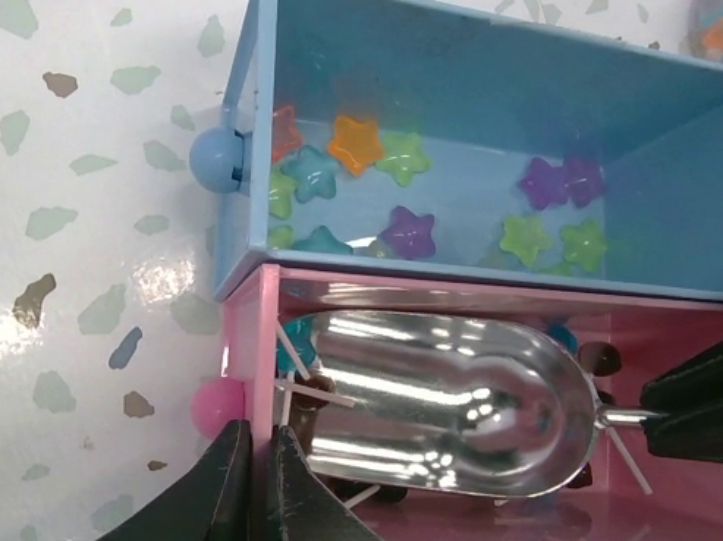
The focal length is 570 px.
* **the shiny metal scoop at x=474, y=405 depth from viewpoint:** 7.1 inches.
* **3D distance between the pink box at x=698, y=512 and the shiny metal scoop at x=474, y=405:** 3.4 inches.
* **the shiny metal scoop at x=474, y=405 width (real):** 2.1 inches.
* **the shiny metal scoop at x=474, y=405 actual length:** 3.7 inches.
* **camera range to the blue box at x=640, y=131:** 8.4 inches.
